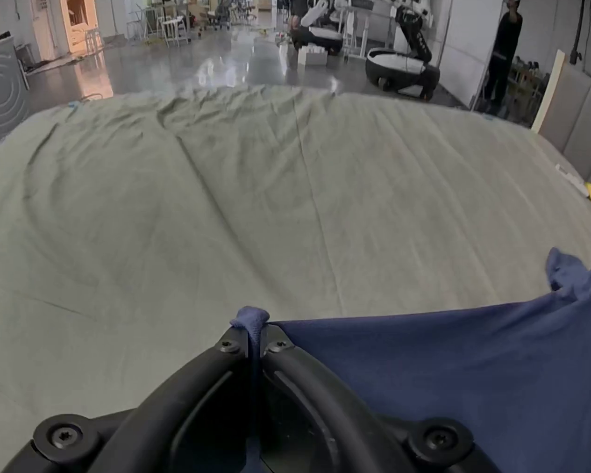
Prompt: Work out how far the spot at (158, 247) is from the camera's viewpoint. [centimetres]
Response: The depth is 27 cm.

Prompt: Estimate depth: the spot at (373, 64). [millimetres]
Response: I'd say 2127 mm.

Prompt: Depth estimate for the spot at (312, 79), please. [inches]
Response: Close to 90 in.

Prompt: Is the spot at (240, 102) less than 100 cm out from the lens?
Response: Yep

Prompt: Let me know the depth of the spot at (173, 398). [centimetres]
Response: 6 cm from the camera.

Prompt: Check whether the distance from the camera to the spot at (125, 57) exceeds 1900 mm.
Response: Yep

